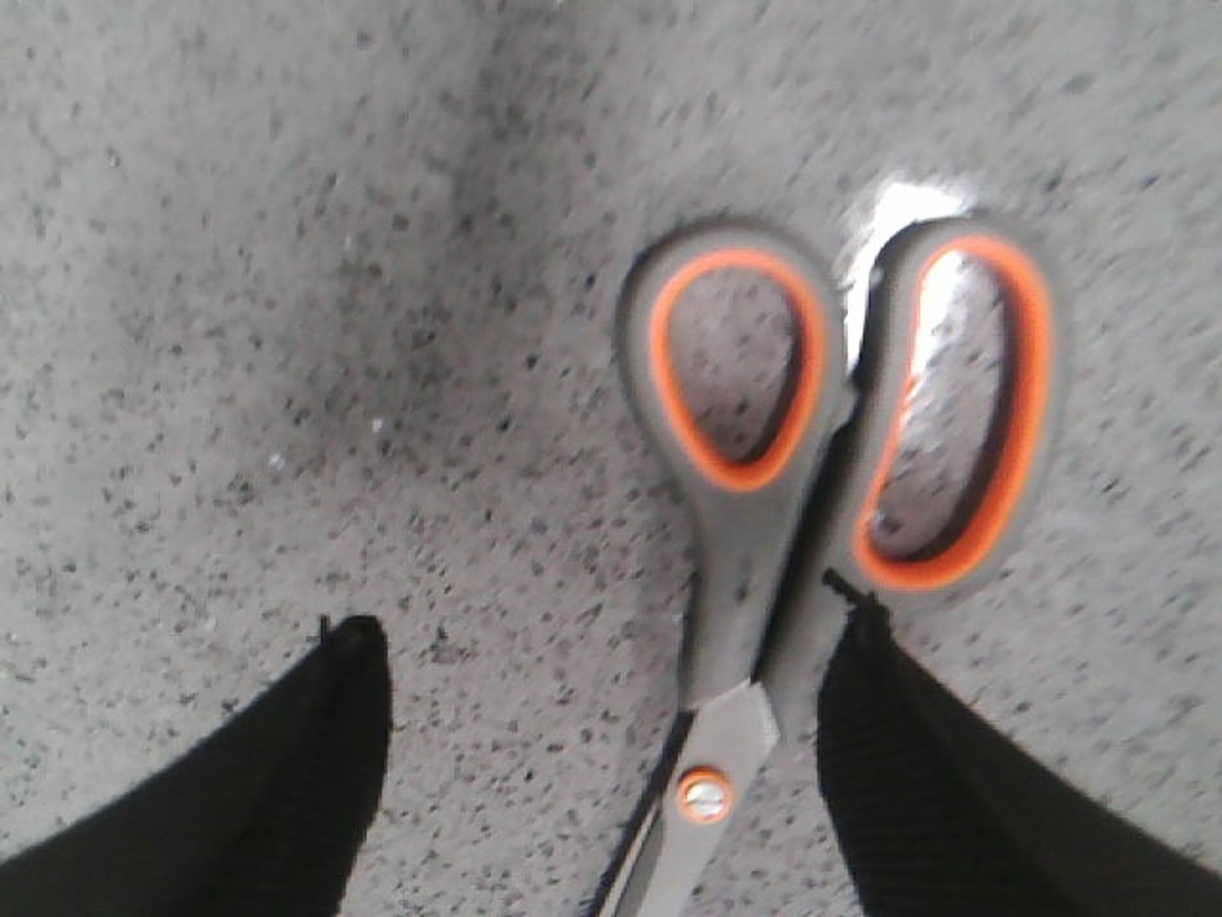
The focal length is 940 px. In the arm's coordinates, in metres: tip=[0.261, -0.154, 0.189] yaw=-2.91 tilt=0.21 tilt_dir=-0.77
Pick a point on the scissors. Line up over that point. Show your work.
Scissors: pixel (783, 514)
Spot straight below the gripper: (643, 528)
Offset right in the image ~ 0.025 m
Offset up in the image ~ 0.007 m
Image right, in the arm's axes = (cos(yaw), sin(yaw)) = (cos(-2.91), sin(-2.91)) = (-0.973, -0.230)
Image up, in the arm's axes = (-sin(yaw), cos(yaw)) = (0.230, -0.973)
Move = offset right * image right + offset up * image up = 0.025 * (-0.973, -0.230) + 0.007 * (0.230, -0.973) = (-0.023, -0.013) m
Target = tip + move = (0.261, -0.154) + (-0.023, -0.013) = (0.238, -0.167) m
Length of the move = sqrt((-0.023)**2 + (-0.013)**2) = 0.026 m
Already lined up (within 0.02 m)? 0.026 >= 0.02, so no
